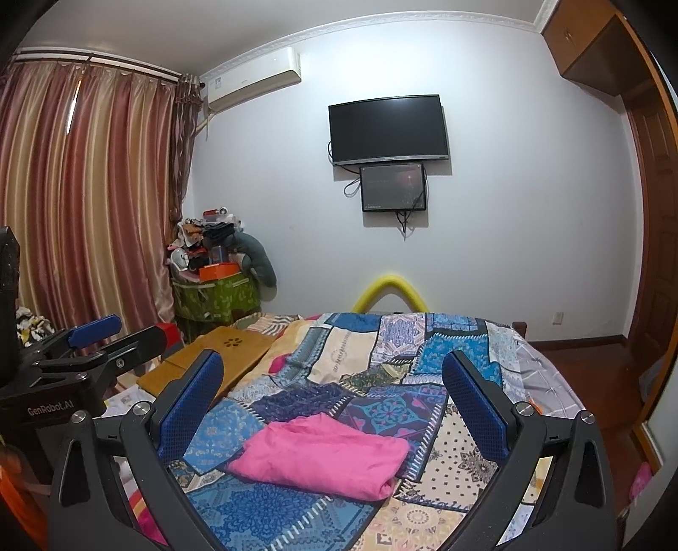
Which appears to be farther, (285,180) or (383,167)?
(285,180)

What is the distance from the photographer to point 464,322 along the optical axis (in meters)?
0.82

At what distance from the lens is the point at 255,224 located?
191.3cm

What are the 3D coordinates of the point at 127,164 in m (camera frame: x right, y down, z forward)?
(-1.438, -0.834, 1.295)

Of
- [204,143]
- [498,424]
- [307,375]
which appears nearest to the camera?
[498,424]

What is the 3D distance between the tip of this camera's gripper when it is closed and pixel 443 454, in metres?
0.39

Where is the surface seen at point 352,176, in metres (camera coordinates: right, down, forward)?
(0.147, -0.685, 1.600)

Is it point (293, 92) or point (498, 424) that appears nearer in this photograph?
point (498, 424)

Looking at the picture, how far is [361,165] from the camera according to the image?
1.51 metres

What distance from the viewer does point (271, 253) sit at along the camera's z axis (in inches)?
75.55

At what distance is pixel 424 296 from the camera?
1.63 metres

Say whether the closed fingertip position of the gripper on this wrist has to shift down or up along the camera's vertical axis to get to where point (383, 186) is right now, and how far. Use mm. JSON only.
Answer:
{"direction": "up", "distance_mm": 614}

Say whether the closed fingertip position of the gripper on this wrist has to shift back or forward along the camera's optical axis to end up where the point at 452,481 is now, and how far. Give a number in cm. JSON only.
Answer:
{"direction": "forward", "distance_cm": 14.9}

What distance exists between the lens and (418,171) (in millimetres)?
1384

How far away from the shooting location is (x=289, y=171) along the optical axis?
1.73m

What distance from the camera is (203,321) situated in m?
1.68

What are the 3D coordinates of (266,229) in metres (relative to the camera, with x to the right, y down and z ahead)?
(-0.476, -0.394, 1.890)

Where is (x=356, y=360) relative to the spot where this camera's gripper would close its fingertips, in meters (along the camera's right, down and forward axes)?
(0.080, 0.208, 0.661)

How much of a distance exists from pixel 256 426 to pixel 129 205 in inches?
67.37

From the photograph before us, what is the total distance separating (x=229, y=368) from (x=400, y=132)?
1.53 m

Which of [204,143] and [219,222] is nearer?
[219,222]

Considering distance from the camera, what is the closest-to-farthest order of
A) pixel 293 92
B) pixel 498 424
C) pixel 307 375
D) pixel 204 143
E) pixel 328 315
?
pixel 498 424, pixel 307 375, pixel 328 315, pixel 293 92, pixel 204 143

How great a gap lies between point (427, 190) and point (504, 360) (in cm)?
116.7

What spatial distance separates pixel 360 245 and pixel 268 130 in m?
1.13

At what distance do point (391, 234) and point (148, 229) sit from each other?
175.3cm

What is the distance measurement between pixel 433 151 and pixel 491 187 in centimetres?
43.3

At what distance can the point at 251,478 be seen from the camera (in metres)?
0.29
